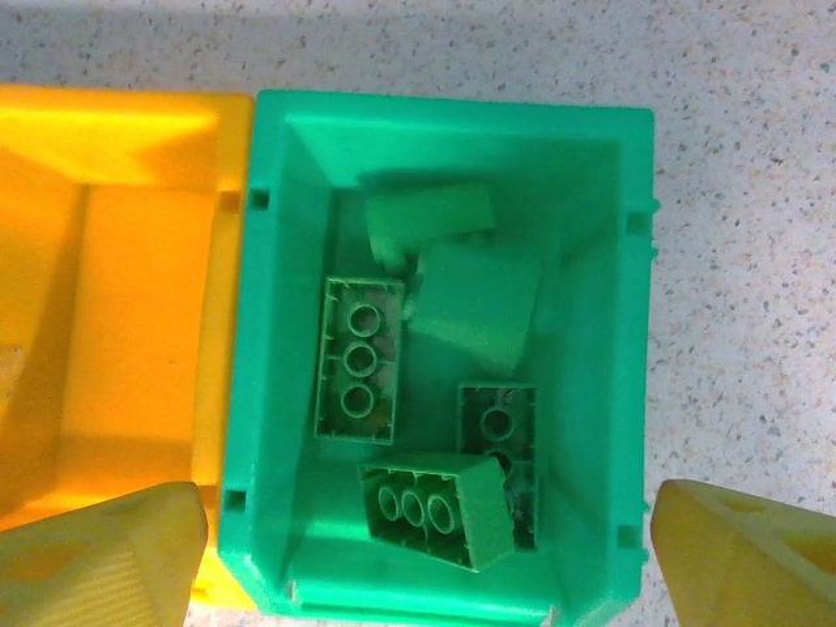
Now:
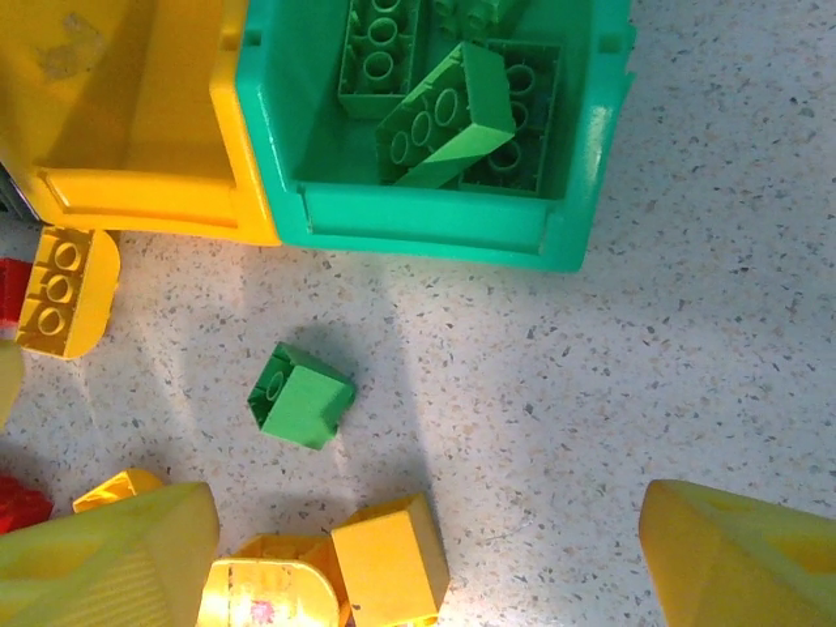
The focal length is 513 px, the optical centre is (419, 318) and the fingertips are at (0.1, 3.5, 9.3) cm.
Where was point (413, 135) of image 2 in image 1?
[403, 506]
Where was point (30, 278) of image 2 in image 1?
out of view
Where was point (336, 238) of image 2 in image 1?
[325, 612]
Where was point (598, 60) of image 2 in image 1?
[618, 555]
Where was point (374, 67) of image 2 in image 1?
[351, 397]
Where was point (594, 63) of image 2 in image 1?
[614, 557]
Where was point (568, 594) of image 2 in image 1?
out of view
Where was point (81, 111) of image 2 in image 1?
[1, 445]
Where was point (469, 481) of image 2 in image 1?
out of view
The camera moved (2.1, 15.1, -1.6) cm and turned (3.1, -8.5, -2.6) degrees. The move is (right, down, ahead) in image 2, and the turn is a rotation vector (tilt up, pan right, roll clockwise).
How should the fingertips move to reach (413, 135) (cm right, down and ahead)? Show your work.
Match in image 1: (403, 506)
Lens distortion: small
With the camera's turn undone = (403, 506) rotated by (-3.1, 8.5, 2.6) degrees = (470, 540)
Disparity in y = 540 - 135 = 405 px
Pixels from centre = 540 - 318 = 222 px
Depth = (focal length × move down - pixels from centre × move ahead) / disparity = (513 × 15.1 - 222 × (-1.6)) / 405 = (7746.3 - (-355.2)) / 405 = 8101.5 / 405 = 20.0 cm
Right of the camera = (x - centre x) × depth / focal length = (413 - 419) × 20.0 / 513 = -0.2 cm
Down from the camera = (y - centre y) × depth / focal length = (135 - 318) × 20.0 / 513 = -7.1 cm
Offset = (right, down, depth) - fingertips = (-0.2, -7.1, 20.0) - (0.1, 3.5, 9.3) = (-0.3, -10.6, 10.7) cm
Between the fingers? no
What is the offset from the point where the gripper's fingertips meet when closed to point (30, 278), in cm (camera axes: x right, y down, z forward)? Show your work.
Match in image 1: out of view, so can't triangulate
Depth ≈ 24.6 cm
Right of the camera ≈ -18.9 cm
Down from the camera ≈ -1.9 cm
Offset = (right, down, depth) - fingertips = (-18.9, -1.9, 24.6) - (0.1, 3.5, 9.3) = (-19.0, -5.4, 15.3) cm
Between the fingers? no
